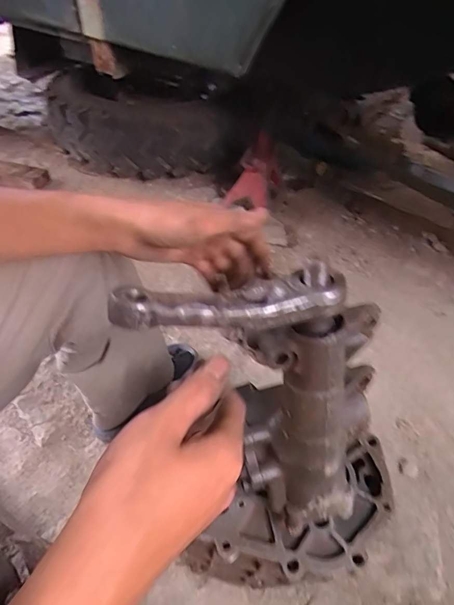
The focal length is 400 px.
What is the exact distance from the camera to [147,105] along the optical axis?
1.28 m

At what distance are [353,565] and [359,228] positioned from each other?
99.4 cm

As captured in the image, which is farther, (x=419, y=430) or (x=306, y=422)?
(x=419, y=430)

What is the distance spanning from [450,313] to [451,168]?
2.562ft

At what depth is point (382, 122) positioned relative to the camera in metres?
1.84

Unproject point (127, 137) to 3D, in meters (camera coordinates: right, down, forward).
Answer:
(-0.301, -0.499, 1.210)

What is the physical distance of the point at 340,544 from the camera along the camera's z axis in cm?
44.0

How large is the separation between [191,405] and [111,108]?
49.10 inches

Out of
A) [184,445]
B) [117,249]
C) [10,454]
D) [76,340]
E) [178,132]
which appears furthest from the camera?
[178,132]

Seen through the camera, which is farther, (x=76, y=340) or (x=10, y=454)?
(x=10, y=454)

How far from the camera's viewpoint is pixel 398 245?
1.17m

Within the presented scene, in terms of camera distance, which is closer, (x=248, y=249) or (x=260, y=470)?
(x=248, y=249)

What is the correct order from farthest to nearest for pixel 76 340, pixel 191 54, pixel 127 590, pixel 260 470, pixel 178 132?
pixel 178 132, pixel 191 54, pixel 76 340, pixel 260 470, pixel 127 590

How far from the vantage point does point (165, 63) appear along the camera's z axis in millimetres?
1392

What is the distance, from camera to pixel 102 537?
0.558 feet

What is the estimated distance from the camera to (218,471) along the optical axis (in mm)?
202

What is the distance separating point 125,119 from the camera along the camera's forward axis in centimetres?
120.8

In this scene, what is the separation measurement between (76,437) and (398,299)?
0.81 metres

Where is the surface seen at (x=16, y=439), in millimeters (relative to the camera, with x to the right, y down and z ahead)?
(-401, 262, 763)

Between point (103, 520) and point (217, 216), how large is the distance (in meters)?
0.22

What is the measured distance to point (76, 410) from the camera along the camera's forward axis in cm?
81.6

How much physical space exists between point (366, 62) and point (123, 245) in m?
0.72

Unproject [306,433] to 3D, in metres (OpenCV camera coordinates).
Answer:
(0.071, 0.118, 0.360)
